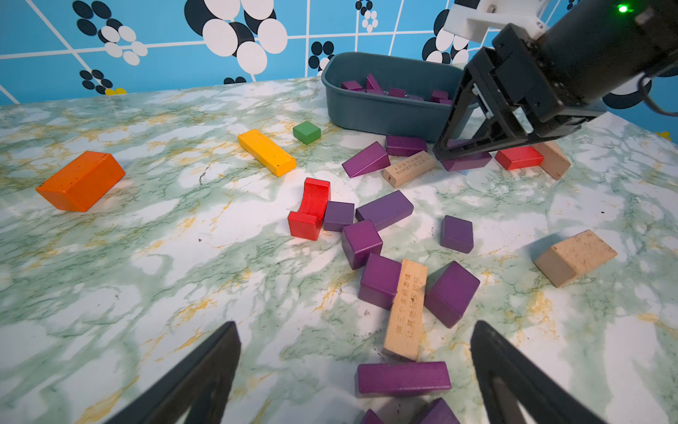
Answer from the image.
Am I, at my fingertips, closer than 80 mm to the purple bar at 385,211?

No.

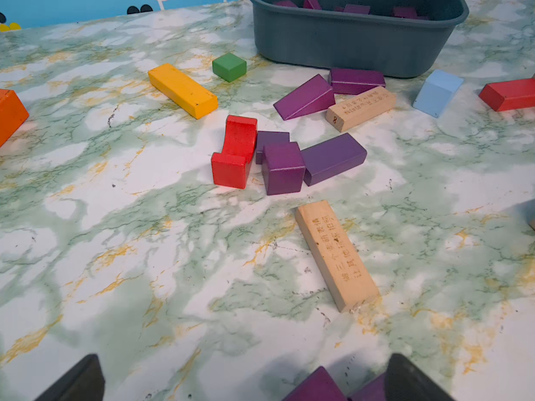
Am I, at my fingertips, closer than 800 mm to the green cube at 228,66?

Yes.

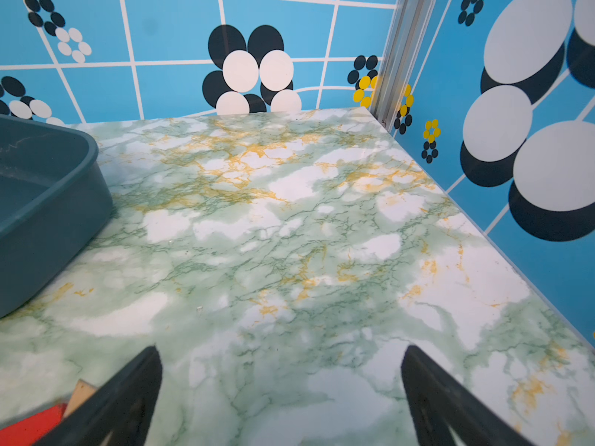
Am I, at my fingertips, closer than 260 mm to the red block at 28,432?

Yes.

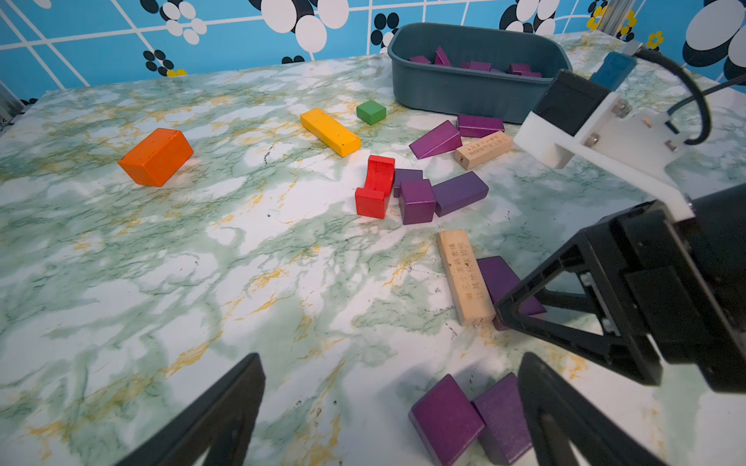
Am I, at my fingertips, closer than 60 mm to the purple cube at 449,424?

No.

